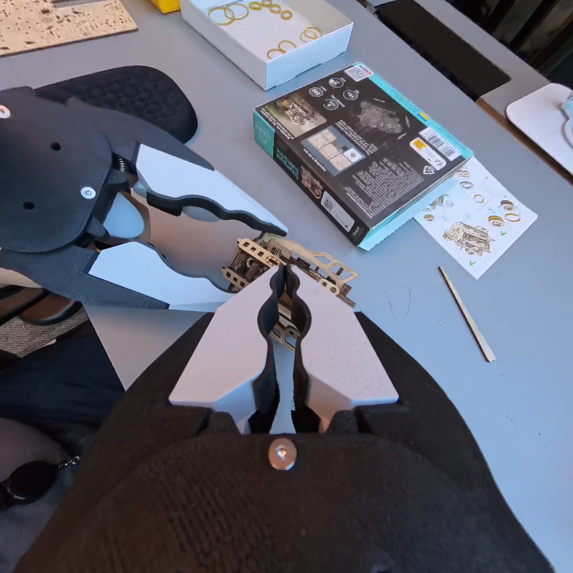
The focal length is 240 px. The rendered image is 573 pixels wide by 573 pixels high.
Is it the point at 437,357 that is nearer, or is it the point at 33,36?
the point at 437,357

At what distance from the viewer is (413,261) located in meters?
0.265

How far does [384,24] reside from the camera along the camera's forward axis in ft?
1.406

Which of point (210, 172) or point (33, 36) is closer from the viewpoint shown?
point (210, 172)

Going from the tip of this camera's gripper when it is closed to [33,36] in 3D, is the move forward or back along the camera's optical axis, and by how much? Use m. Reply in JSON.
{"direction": "forward", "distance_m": 0.155}

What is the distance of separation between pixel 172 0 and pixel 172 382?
53.7 cm

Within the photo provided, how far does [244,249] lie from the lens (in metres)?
0.166

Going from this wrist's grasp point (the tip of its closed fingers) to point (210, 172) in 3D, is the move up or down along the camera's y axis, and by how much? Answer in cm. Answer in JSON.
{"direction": "up", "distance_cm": 5.7}

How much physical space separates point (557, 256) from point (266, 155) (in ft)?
1.216

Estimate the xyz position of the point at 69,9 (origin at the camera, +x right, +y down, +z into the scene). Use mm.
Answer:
(-299, -382, 331)

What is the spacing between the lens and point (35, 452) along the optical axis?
0.229 m

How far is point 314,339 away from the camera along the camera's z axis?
8.3 centimetres

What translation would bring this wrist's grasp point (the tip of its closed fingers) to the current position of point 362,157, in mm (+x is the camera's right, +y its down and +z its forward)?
(81, -122, 99)

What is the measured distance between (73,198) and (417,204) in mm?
313

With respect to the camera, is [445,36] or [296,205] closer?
[296,205]

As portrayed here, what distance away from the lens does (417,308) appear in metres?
0.247

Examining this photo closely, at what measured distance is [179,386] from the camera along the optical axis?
68 millimetres

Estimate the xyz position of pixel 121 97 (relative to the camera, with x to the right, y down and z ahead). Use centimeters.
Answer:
(-18.4, -21.2, 26.9)

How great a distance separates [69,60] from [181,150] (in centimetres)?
34.1

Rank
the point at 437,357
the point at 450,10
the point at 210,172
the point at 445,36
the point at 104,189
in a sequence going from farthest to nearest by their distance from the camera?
1. the point at 450,10
2. the point at 445,36
3. the point at 437,357
4. the point at 210,172
5. the point at 104,189

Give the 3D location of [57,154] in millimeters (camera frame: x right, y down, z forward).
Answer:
(-107, -62, 113)

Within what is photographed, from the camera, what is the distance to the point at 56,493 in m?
0.214

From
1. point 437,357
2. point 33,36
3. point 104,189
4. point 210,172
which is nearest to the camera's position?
point 104,189

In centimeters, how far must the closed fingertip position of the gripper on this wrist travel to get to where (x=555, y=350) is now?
30.5

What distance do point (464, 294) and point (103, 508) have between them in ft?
1.024

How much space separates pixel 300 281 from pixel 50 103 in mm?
144

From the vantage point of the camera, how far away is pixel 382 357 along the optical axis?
76 mm
